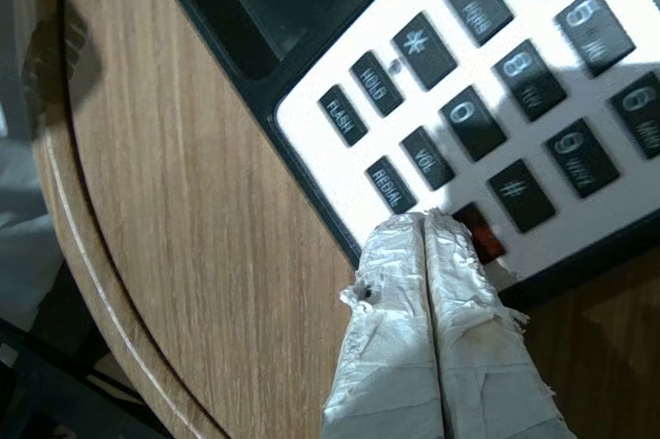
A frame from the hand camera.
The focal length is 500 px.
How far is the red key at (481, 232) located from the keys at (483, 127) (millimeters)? 24
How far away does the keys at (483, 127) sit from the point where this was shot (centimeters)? 10.9
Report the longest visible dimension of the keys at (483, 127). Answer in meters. 0.014
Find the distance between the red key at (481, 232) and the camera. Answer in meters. 0.116
